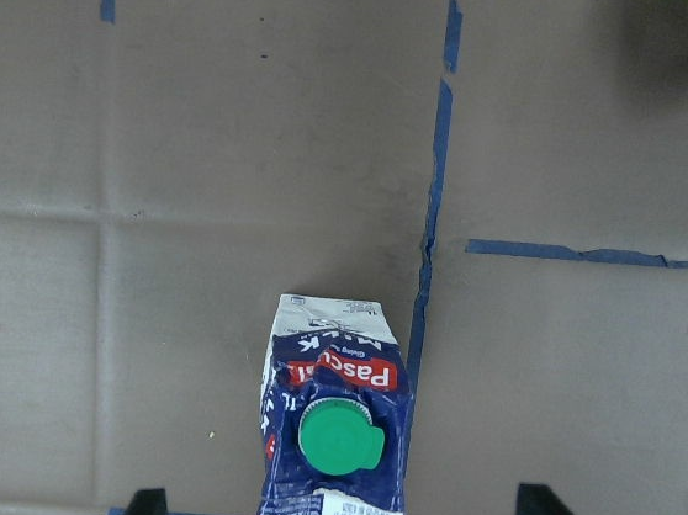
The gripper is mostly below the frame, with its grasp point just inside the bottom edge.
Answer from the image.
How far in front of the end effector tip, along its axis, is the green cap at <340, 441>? 8.1 cm
